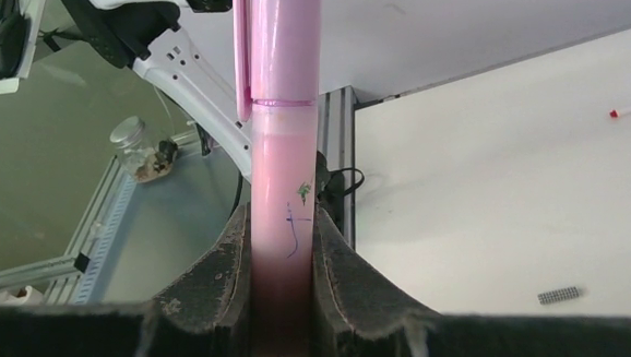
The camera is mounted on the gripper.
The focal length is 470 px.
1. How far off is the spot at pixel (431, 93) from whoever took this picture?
Roughly 76 cm.
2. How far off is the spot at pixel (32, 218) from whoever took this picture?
Roughly 174 cm.
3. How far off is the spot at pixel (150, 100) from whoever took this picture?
Roughly 93 cm.
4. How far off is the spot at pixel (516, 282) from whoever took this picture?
Roughly 51 cm.
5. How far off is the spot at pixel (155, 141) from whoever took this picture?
Roughly 93 cm.
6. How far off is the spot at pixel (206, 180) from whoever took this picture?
Roughly 85 cm.
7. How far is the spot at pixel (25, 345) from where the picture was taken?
Estimated at 3 cm.
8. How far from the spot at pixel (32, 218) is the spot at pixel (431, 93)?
About 163 cm apart.
